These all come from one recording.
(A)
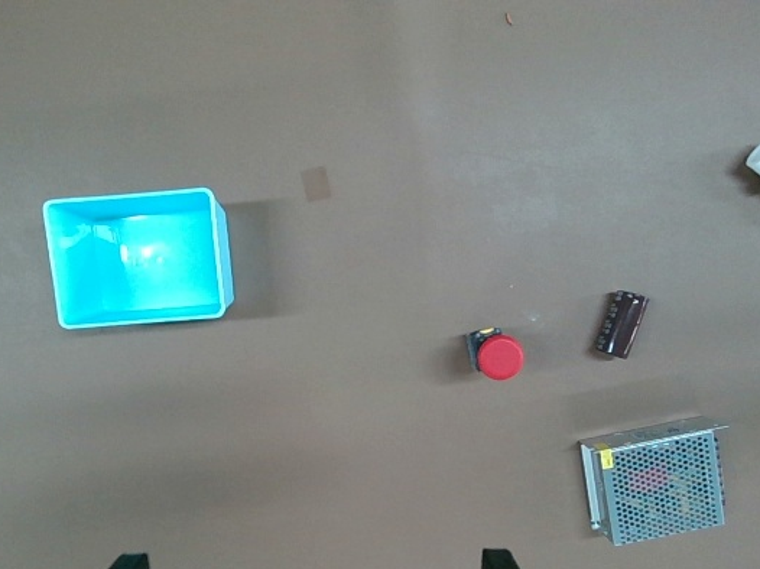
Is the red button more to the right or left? right
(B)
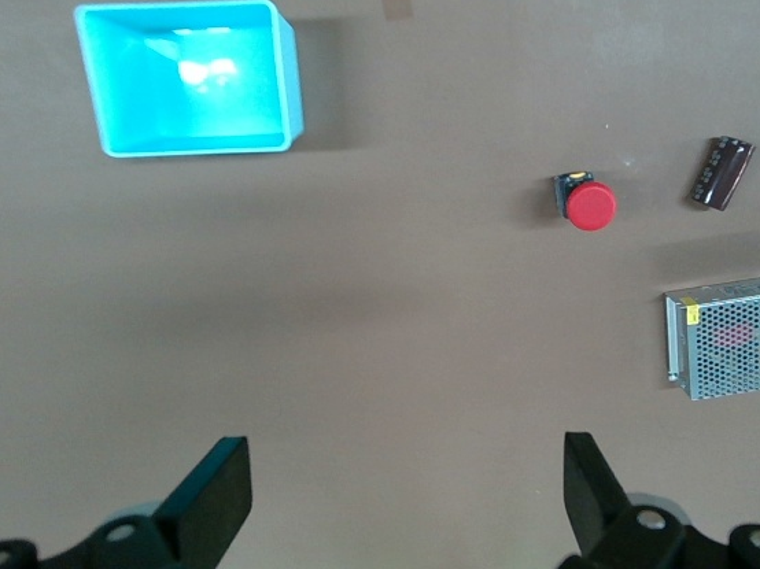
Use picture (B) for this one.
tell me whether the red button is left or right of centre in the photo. right
